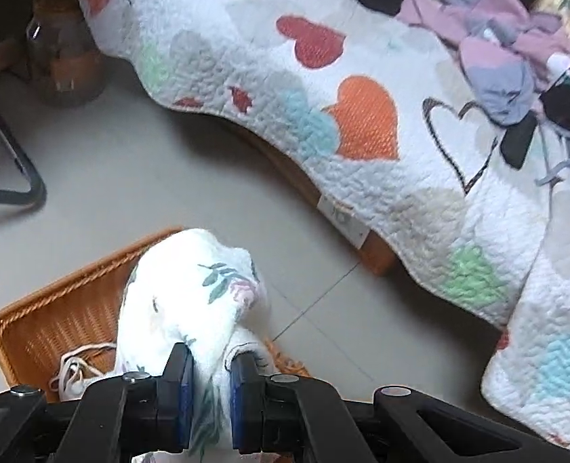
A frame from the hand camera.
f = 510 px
true distance the heart-patterned quilt at pixel [335, 84] to the jar at pixel [64, 64]: 646 millimetres
deeper of point [301, 112] and point [267, 179]: Point [267, 179]
point [261, 104] range from camera: 676 millimetres
less depth (the heart-patterned quilt at pixel [335, 84] vs point [383, 308]): The heart-patterned quilt at pixel [335, 84]
the jar at pixel [64, 64] observed depth: 950 millimetres
farther one between the orange wicker basket at pixel [64, 318] and point [156, 213]: Point [156, 213]
